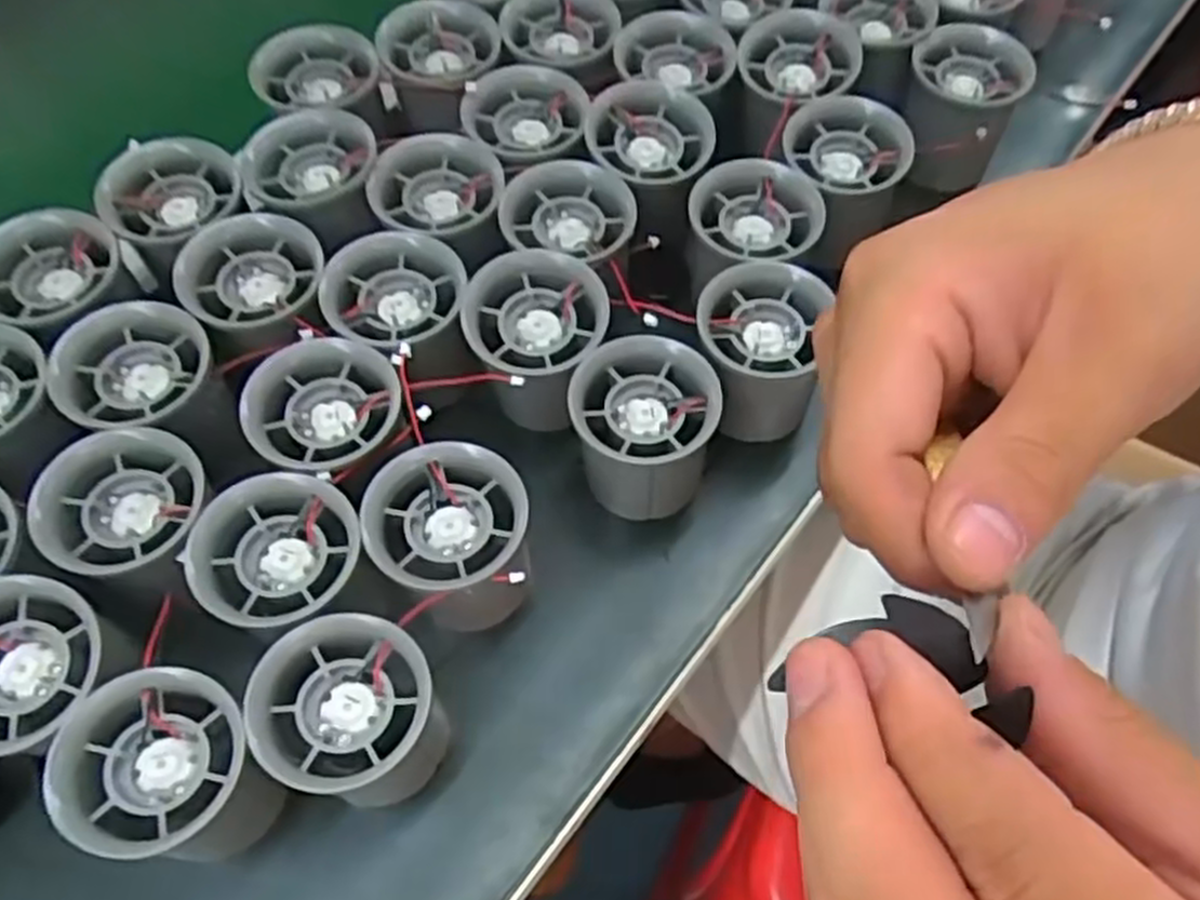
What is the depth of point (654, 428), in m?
0.32
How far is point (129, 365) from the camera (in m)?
0.31
